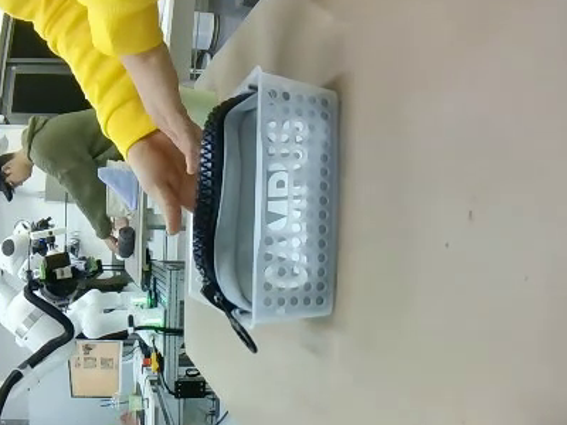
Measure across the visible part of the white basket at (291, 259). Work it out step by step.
Physical size ≈ 20.0 cm
Opposite edges: (285, 320), (289, 80)
Size in pixels = sqrt((289 - 285)^2 + (320 - 80)^2) = 240 px
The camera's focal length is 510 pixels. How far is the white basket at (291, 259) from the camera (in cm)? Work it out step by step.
Depth = focal length * physical size / size in pixels = 510 * 20.0 / 240 = 42.5 cm
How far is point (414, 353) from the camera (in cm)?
31.7
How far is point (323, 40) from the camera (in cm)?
44.9
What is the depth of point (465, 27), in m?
0.26
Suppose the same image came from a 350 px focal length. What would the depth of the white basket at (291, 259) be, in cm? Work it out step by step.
Depth = focal length * physical size / size in pixels = 350 * 20.0 / 240 = 29.2 cm
